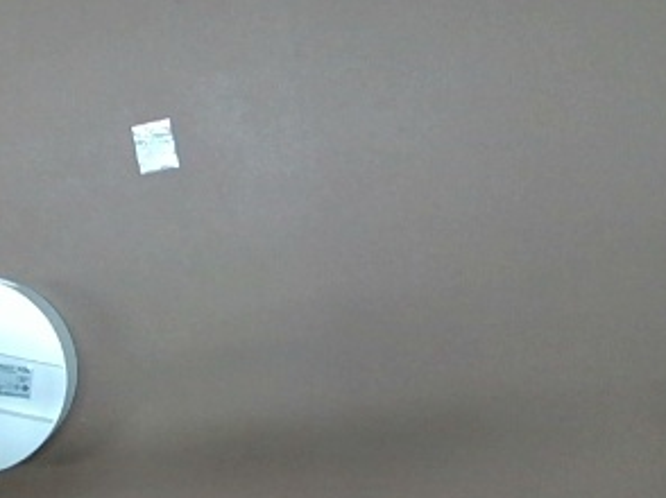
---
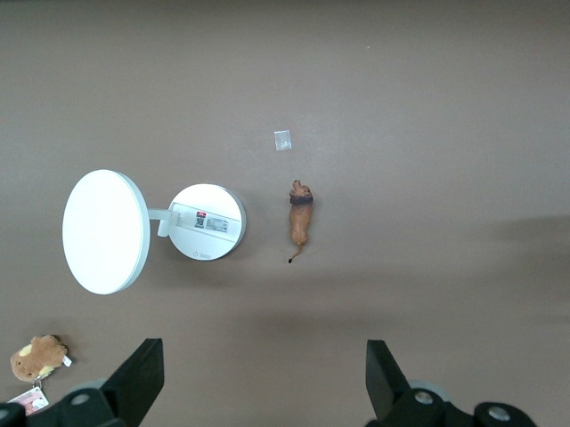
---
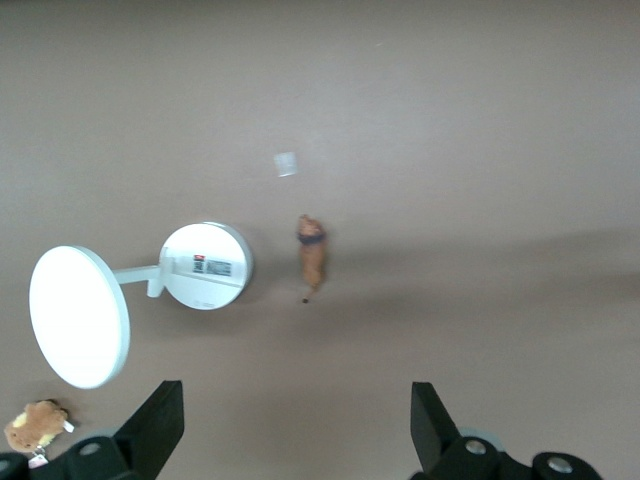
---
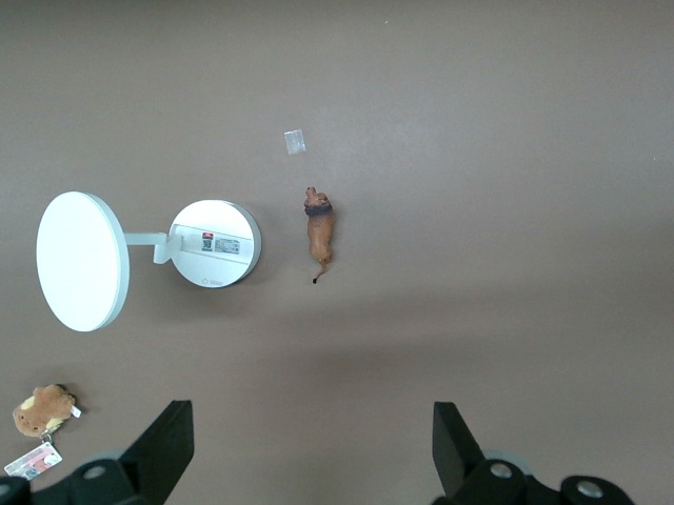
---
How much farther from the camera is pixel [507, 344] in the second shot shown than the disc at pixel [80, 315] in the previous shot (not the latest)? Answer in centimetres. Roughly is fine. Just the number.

23

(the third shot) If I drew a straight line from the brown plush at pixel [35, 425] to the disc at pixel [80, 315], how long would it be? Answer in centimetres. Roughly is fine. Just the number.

40

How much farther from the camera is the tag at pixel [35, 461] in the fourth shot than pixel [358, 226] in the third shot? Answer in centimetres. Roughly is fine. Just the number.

9

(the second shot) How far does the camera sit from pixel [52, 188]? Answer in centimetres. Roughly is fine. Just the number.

57

